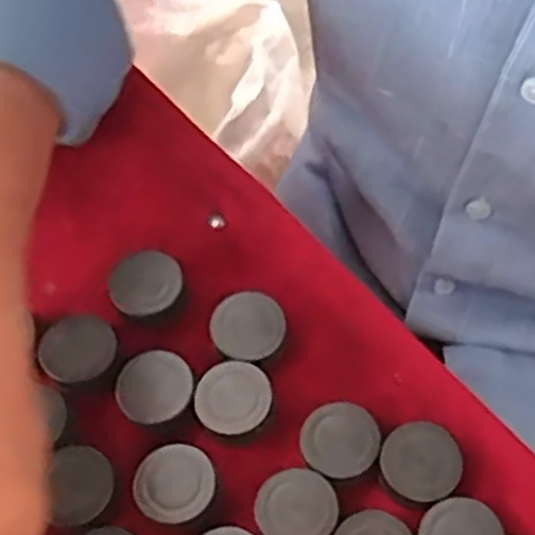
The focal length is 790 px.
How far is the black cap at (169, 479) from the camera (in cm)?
32.1
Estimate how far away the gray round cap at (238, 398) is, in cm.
33.7
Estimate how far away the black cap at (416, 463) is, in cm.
32.6
